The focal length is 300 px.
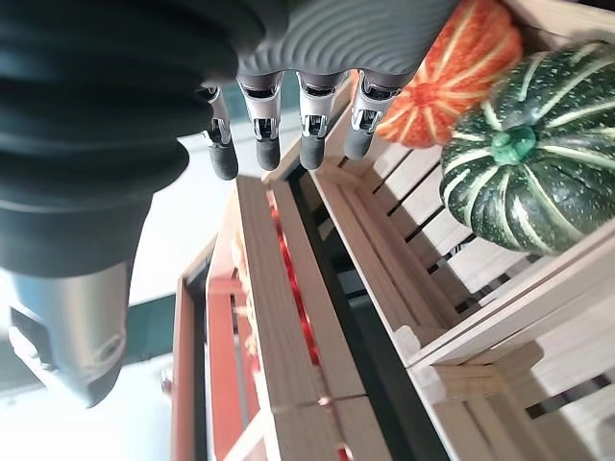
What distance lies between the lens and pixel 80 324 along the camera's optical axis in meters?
0.074

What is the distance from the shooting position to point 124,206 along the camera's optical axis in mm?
62

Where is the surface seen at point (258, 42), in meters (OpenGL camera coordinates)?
(-0.007, 0.043, -0.065)

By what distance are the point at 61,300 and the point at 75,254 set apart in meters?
0.014

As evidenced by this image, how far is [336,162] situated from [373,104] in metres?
0.421

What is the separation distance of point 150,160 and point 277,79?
88mm

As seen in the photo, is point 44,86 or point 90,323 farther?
point 90,323

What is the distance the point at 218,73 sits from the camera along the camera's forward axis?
0.209 feet

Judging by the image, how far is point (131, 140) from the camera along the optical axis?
0.183 ft

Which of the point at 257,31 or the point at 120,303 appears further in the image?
the point at 120,303

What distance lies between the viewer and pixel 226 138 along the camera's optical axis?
156 millimetres

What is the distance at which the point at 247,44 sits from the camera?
6.3 centimetres

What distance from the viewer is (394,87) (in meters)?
0.118

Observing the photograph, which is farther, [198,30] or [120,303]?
[120,303]

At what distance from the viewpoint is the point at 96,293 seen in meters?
0.072

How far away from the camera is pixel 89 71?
0.046 m

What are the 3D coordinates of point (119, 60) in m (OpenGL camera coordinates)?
(-0.027, 0.029, -0.047)

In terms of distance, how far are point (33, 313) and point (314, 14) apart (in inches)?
3.60

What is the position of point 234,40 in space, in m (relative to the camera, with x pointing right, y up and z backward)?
(-0.011, 0.040, -0.060)

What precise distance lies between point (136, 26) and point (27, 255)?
0.047m
